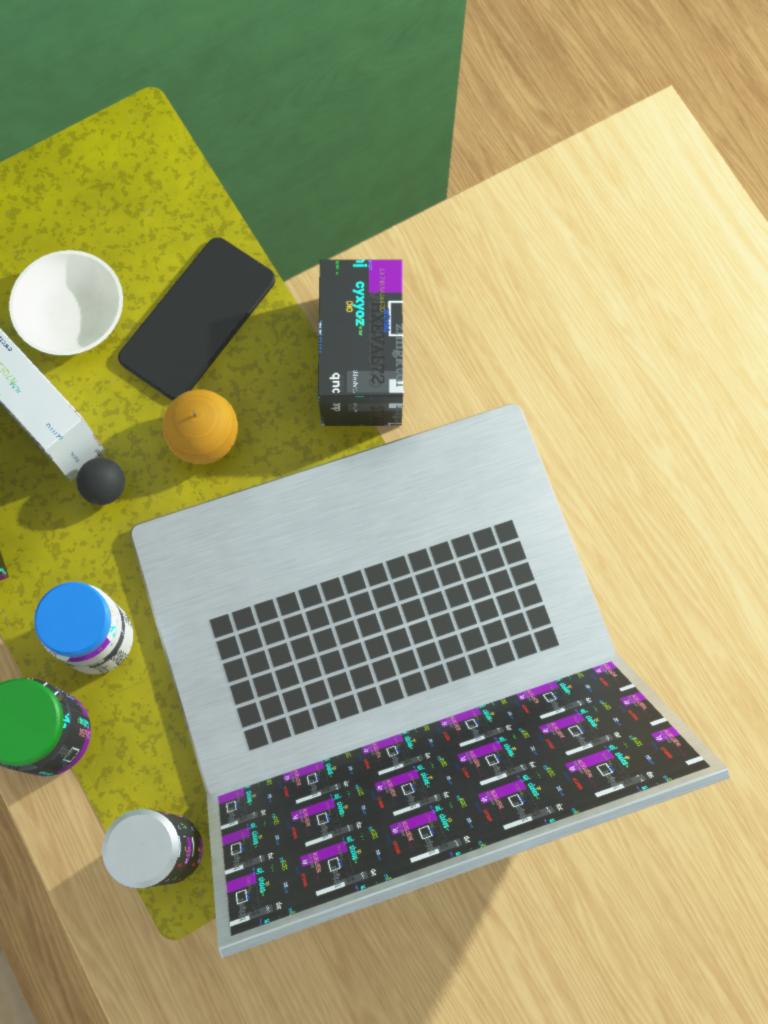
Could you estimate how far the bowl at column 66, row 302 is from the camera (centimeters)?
113.1 cm
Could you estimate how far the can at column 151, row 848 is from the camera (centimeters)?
88.6 cm
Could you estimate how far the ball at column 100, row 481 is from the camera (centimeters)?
105.3 cm
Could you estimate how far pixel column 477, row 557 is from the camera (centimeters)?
106.4 cm
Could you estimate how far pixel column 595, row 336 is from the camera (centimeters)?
112.9 cm
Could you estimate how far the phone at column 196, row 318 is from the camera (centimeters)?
112.3 cm
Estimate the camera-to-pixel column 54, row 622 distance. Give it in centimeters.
96.6 cm
